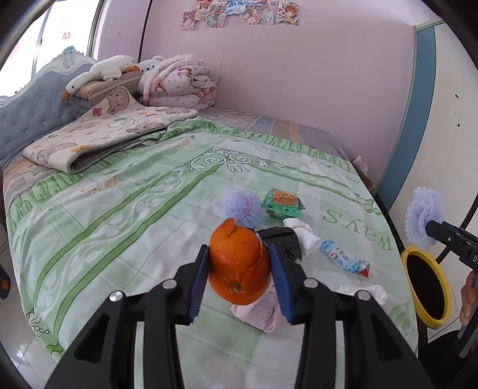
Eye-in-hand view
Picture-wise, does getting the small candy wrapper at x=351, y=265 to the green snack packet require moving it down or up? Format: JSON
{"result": "up"}

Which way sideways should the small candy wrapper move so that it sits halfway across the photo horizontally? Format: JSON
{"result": "left"}

